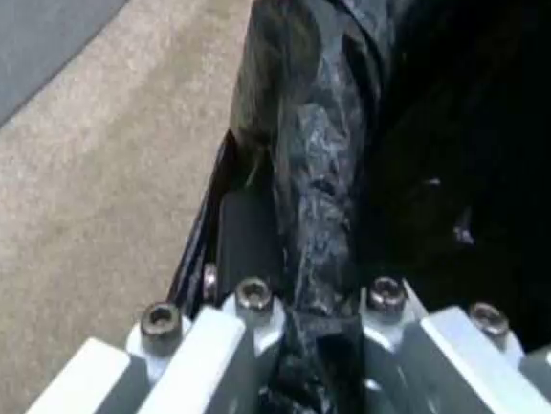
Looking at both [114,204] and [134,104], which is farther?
[134,104]

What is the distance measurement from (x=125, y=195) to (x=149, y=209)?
29mm

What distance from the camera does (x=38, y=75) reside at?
1.672ft

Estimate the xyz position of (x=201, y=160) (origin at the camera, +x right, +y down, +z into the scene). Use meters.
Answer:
(-0.085, -0.040, 0.524)

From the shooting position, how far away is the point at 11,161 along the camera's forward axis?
1.587ft

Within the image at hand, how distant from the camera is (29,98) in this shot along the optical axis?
0.514 m

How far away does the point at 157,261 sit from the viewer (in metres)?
0.465

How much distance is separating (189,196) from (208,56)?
164 mm

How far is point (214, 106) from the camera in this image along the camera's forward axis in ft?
1.833

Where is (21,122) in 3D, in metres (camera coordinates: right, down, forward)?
(-0.287, -0.072, 0.506)

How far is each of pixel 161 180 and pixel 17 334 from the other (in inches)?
7.09

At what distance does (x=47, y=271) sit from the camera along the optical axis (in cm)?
44.1

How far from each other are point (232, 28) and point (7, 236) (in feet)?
1.113

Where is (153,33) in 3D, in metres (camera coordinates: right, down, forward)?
(-0.160, -0.170, 0.595)

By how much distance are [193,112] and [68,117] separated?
0.473 feet

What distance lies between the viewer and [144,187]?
0.498 metres

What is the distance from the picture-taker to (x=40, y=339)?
1.360ft

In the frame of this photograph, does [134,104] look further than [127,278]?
Yes

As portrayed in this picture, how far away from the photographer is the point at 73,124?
51.7 cm

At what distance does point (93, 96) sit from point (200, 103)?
127 millimetres
